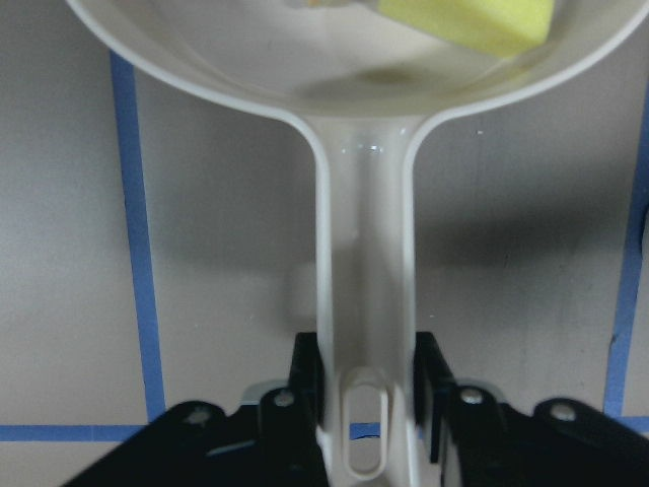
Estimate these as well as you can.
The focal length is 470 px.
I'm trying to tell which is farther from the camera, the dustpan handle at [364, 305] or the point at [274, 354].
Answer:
point at [274, 354]
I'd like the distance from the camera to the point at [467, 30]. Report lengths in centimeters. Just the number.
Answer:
19.2
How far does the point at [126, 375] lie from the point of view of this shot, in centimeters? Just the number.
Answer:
24.1
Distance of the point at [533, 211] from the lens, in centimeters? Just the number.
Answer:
22.5
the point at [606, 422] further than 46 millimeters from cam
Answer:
yep
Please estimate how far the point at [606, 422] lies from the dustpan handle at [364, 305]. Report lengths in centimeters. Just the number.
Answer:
7.6
